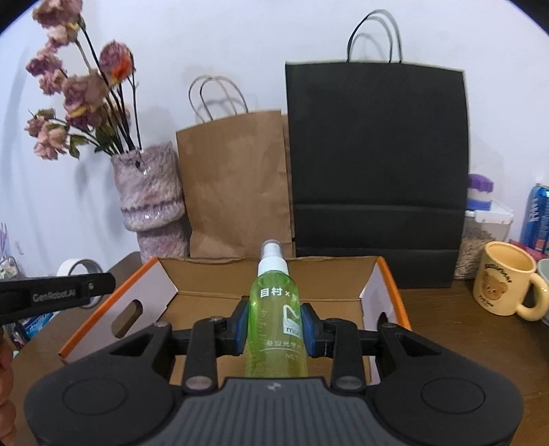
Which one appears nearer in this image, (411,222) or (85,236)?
(411,222)

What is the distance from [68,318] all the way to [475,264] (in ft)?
2.360

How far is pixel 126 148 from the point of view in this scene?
0.404m

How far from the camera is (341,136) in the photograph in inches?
11.91

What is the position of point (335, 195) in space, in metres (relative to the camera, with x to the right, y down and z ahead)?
(0.081, -0.071, 0.336)

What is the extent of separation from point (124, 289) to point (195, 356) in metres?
0.289

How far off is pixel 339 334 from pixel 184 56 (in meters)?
0.550

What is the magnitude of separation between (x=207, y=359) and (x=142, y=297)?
1.016 feet

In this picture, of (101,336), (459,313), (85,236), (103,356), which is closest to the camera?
(103,356)

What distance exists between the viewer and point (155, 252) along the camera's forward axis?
461 mm

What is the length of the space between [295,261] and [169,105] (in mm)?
410

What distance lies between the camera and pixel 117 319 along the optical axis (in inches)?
11.11

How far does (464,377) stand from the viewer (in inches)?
1.88

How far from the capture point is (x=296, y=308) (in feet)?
0.433

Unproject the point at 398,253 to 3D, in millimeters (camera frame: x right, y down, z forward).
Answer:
(180, 8, 342)

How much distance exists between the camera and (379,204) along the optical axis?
32.5 cm

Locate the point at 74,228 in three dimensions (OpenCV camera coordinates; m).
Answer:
(-0.686, -0.066, 0.672)

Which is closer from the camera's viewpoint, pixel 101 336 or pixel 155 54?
pixel 101 336

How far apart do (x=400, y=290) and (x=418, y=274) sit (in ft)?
0.120

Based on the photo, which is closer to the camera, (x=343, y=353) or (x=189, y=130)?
(x=343, y=353)

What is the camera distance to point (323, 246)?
1.209 ft

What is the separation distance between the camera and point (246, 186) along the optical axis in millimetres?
405

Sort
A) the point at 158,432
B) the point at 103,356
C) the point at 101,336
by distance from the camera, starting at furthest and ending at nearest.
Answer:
the point at 101,336 → the point at 103,356 → the point at 158,432
